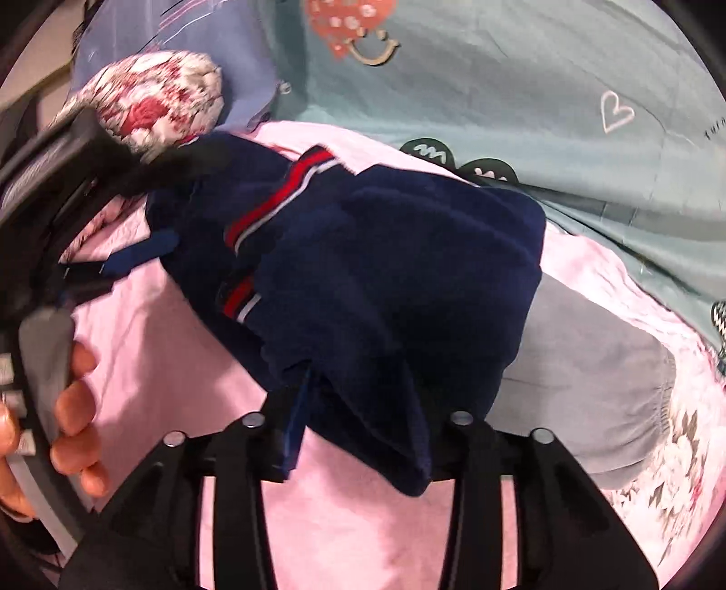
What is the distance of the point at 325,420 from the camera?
0.132 metres

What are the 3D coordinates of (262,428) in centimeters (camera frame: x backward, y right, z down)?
(-6.8, -2.7, 3.7)

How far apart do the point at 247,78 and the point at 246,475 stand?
48.3cm

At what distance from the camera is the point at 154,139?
0.889 ft

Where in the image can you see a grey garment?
(590, 390)

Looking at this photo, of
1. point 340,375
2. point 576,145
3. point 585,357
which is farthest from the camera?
point 576,145

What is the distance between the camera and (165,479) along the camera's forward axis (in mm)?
44

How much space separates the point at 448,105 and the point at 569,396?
0.322m

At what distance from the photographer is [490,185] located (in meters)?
0.267

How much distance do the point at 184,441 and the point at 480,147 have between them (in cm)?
35.1

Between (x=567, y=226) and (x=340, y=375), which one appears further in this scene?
(x=567, y=226)

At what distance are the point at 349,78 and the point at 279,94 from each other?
11.8cm

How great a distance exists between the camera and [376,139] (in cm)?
32.4

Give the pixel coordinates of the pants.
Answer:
[363,272]

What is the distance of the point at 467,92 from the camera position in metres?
0.238

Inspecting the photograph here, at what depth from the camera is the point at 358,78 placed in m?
0.299

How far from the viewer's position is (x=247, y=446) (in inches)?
2.40

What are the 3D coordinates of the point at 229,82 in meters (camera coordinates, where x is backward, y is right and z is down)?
(-0.322, -0.214, -0.354)

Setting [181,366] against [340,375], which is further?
[181,366]
